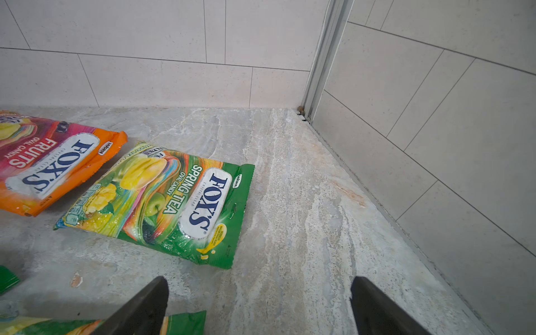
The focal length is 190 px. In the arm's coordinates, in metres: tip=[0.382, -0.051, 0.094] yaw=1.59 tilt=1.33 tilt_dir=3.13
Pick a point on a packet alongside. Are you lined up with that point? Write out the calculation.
Packet alongside: at (53, 154)
Where the gripper would land, going straight down: (244, 333)
Gap right in the image ≈ -0.234 m
Gap up in the image ≈ 0.150 m
Image right, in the arm's axes = (cos(yaw), sin(yaw)) = (cos(1.59), sin(1.59)) = (-0.019, 1.000)
Image up, in the arm's axes = (-sin(yaw), cos(yaw)) = (-1.000, -0.019)
Move = gap right × image right + gap up × image up = -0.234 × (-0.019, 1.000) + 0.150 × (-1.000, -0.019) = (-0.146, -0.237) m
Target = tip + move = (0.382, -0.051) + (-0.146, -0.237) = (0.236, -0.288) m
Distance to move = √((-0.146)² + (-0.237)²) = 0.278 m
Lined up (within 0.02 m)? 0.278 ≥ 0.02, so no
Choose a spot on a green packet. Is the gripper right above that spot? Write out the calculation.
Green packet: at (166, 201)
Where the gripper would land, going straight down: (244, 333)
Gap right in the image ≈ -0.086 m
Gap up in the image ≈ 0.094 m
Image right, in the arm's axes = (cos(yaw), sin(yaw)) = (cos(1.59), sin(1.59)) = (-0.019, 1.000)
Image up, in the arm's axes = (-sin(yaw), cos(yaw)) = (-1.000, -0.019)
Move = gap right × image right + gap up × image up = -0.086 × (-0.019, 1.000) + 0.094 × (-1.000, -0.019) = (-0.092, -0.088) m
Target = tip + move = (0.382, -0.051) + (-0.092, -0.088) = (0.290, -0.139) m
Distance to move = √((-0.092)² + (-0.088)²) = 0.127 m
Lined up (within 0.02 m)? 0.127 ≥ 0.02, so no
